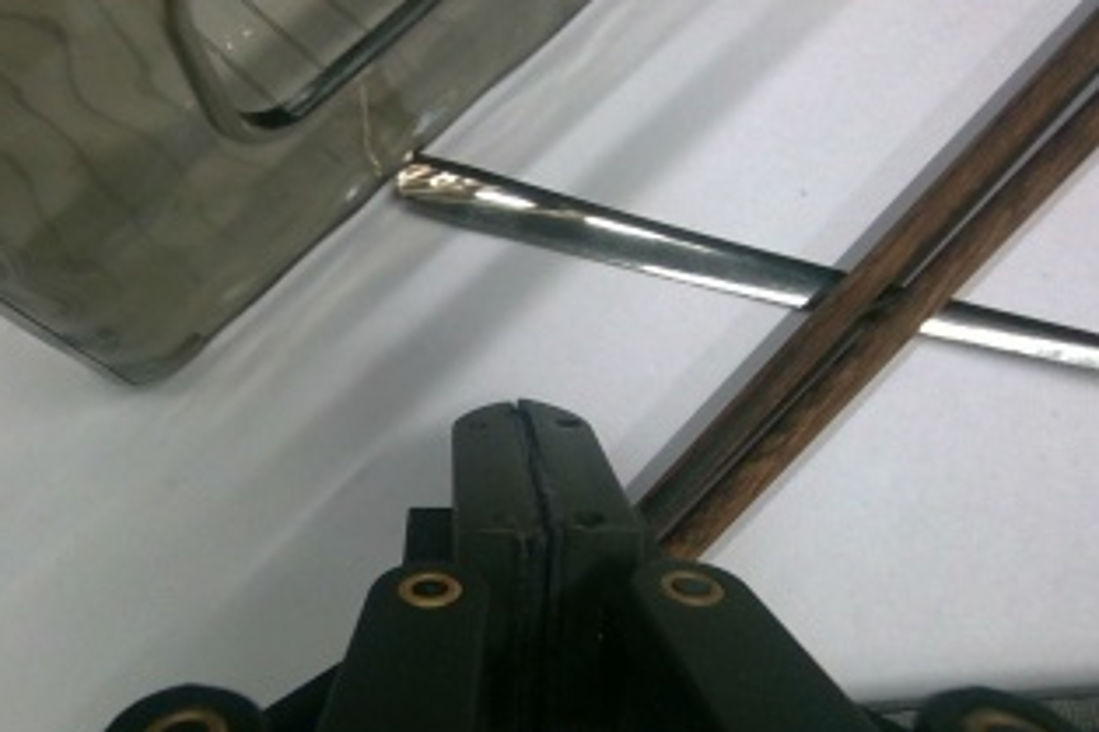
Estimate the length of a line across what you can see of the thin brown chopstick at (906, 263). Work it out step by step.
Physical size ≈ 1.3 cm
Endpoints: (883, 241), (944, 299)
Size in pixels = √((944 − 883)² + (299 − 241)²) = 84 px
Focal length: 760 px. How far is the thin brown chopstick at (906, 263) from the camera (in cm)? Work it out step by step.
Depth = focal length × physical size / size in pixels = 760 × 1.3 / 84 = 11.8 cm
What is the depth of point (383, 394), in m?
0.119
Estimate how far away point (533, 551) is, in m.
0.075
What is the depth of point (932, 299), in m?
0.117
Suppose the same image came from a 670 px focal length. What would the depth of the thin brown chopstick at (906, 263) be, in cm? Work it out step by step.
Depth = focal length × physical size / size in pixels = 670 × 1.3 / 84 = 10.4 cm
